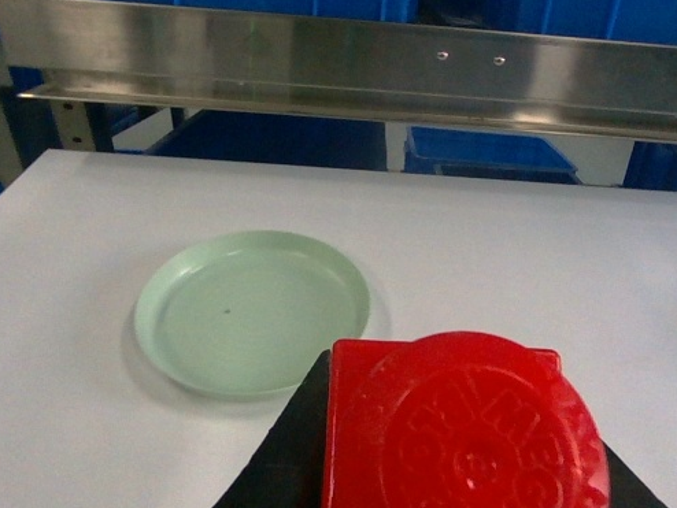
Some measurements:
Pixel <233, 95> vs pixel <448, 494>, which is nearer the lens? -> pixel <448, 494>
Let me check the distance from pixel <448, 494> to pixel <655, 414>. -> approximately 416 millimeters
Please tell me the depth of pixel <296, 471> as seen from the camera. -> approximately 66 millimeters
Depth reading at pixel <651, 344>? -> approximately 457 millimeters
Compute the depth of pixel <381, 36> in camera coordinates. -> approximately 532 millimeters
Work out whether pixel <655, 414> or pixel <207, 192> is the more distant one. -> pixel <207, 192>
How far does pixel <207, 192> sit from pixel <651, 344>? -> approximately 467 millimeters
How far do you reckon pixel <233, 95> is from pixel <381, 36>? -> approximately 165 millimeters
